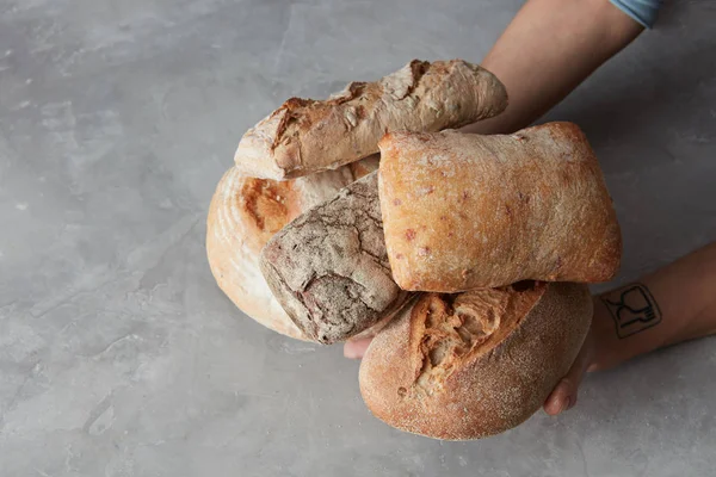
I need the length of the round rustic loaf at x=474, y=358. approximately 0.168 meters
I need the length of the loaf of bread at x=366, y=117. approximately 0.192 meters
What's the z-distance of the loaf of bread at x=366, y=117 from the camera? approximately 0.857 meters
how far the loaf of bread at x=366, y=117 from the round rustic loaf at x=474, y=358 approximately 0.184 meters
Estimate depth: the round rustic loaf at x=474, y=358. approximately 0.832 meters
